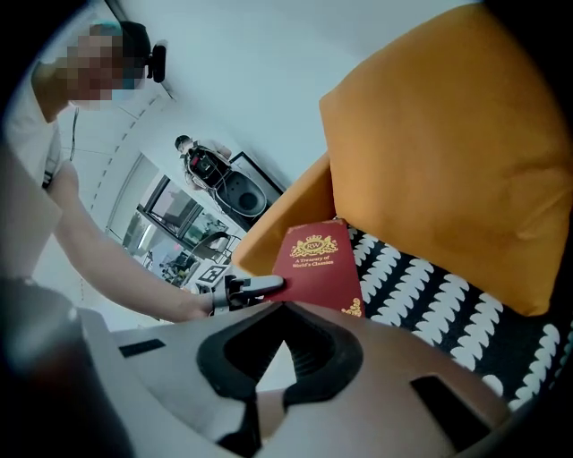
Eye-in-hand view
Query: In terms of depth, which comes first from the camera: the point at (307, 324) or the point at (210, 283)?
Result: The point at (307, 324) is nearer the lens.
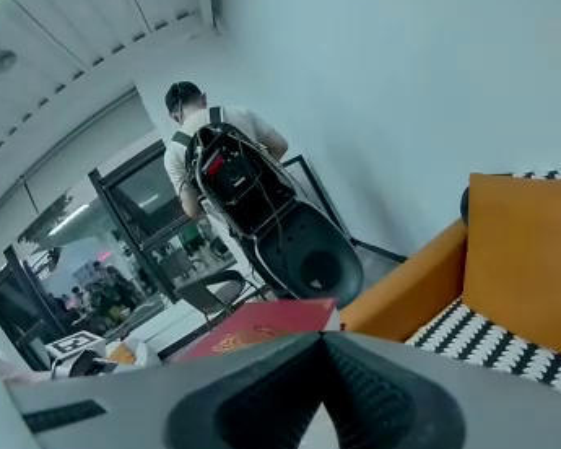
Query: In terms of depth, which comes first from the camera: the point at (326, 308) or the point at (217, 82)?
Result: The point at (326, 308) is nearer the lens.
